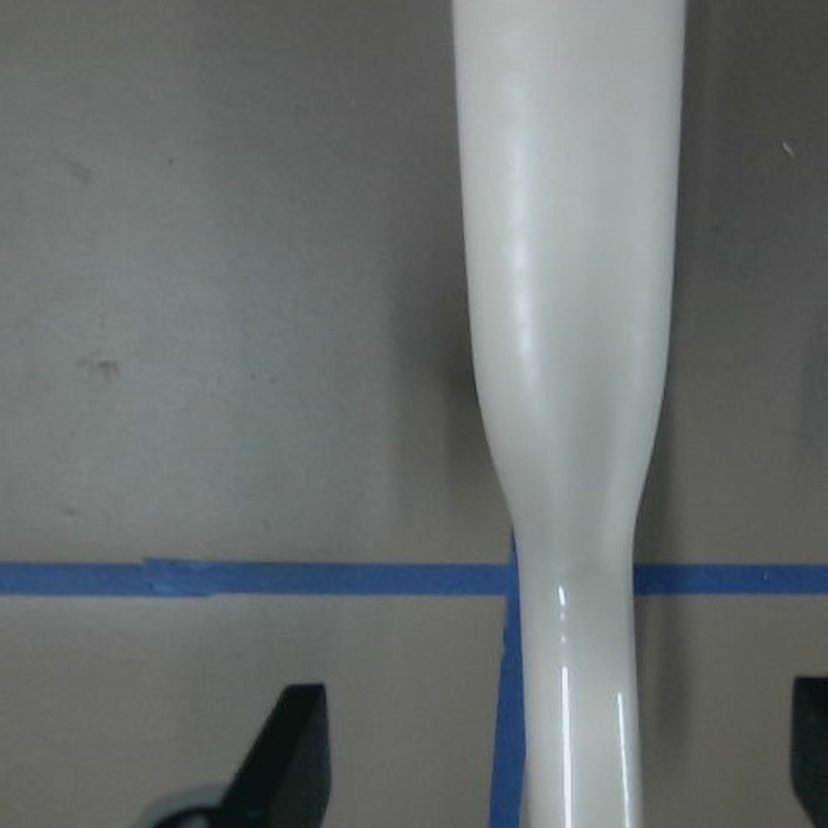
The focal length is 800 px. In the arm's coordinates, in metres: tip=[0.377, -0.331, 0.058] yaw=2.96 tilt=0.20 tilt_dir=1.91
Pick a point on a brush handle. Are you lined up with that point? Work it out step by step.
Brush handle: pixel (570, 85)
Going straight down, the gripper lands at: (559, 708)
Error right in the picture: about 0.001 m
Error up in the picture: about 0.117 m
Picture right, in the arm's axes = (cos(yaw), sin(yaw)) = (cos(2.96), sin(2.96)) = (-0.984, 0.181)
Picture up, in the arm's axes = (-sin(yaw), cos(yaw)) = (-0.181, -0.984)
Move = error right * picture right + error up * picture up = 0.001 * (-0.984, 0.181) + 0.117 * (-0.181, -0.984) = (-0.022, -0.115) m
Goal = tip + move = (0.377, -0.331) + (-0.022, -0.115) = (0.355, -0.446) m
Distance to move = sqrt((-0.022)^2 + (-0.115)^2) = 0.117 m
Lined up (within 0.02 m)? 0.117 >= 0.02, so no
